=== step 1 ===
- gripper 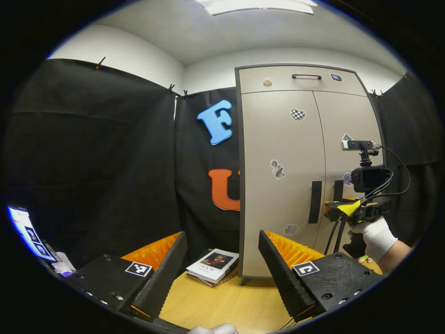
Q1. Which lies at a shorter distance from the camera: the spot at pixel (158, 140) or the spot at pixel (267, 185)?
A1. the spot at pixel (267, 185)

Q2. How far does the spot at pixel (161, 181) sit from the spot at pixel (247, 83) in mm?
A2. roughly 734 millimeters

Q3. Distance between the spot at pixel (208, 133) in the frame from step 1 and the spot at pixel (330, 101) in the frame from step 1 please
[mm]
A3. roughly 773 millimeters

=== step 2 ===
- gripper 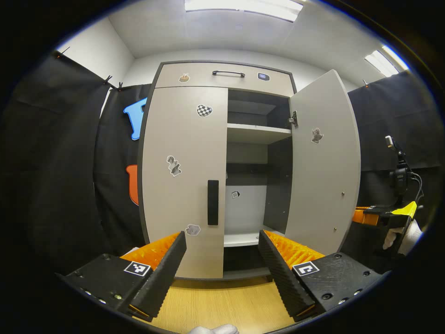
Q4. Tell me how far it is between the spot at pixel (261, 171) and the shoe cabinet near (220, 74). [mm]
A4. roughly 525 millimeters

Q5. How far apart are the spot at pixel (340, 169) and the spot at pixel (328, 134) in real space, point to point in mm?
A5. roughly 105 millimeters

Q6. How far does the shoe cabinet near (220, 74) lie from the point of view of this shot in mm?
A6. roughly 420 millimeters

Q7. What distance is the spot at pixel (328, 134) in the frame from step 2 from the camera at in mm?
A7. roughly 293 millimeters

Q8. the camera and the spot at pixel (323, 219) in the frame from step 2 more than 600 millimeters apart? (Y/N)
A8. N

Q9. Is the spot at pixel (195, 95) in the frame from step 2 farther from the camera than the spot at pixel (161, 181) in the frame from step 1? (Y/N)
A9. N

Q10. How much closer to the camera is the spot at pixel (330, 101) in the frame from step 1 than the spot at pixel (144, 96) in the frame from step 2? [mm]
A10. 459 millimeters

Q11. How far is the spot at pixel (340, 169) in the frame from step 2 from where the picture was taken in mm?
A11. roughly 255 millimeters

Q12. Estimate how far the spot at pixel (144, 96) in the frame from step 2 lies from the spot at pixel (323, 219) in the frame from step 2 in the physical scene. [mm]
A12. roughly 1179 millimeters

